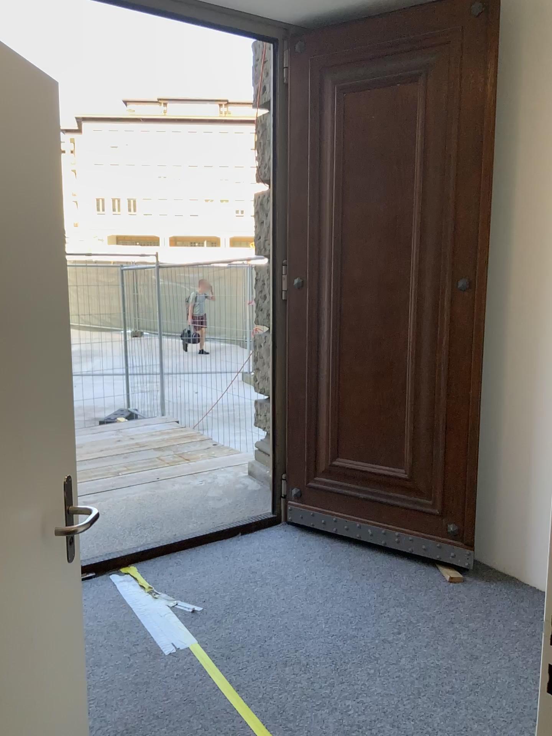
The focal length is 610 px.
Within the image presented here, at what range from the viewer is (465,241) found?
9.91 feet

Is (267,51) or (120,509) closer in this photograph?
(267,51)

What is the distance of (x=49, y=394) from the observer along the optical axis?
1.36 metres

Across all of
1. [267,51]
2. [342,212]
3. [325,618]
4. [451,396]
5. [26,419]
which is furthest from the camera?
[267,51]

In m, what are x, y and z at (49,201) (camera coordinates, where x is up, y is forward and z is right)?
(0.34, 1.31, -0.48)

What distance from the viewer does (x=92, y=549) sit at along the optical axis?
3.36m

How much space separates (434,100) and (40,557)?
2725 mm

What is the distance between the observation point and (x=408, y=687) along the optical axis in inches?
92.1

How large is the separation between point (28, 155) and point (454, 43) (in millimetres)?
2447

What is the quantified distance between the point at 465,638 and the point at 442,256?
1779 millimetres

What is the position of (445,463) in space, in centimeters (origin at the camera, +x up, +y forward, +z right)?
(-53, 318, 88)

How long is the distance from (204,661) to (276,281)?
2312mm

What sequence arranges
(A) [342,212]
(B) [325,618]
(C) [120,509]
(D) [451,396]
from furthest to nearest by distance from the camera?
(C) [120,509]
(A) [342,212]
(D) [451,396]
(B) [325,618]

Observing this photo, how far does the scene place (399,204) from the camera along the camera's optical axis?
3.18 metres

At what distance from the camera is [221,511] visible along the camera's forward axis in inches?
156

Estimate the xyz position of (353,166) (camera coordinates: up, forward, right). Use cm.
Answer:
(104, 329, 42)

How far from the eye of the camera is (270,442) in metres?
3.92

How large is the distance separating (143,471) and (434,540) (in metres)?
2.37

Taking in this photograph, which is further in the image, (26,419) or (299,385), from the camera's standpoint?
(299,385)

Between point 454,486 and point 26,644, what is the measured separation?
2.39 m

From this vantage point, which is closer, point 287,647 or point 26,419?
point 26,419

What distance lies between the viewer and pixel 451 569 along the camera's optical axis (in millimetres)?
3191

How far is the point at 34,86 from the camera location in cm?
126
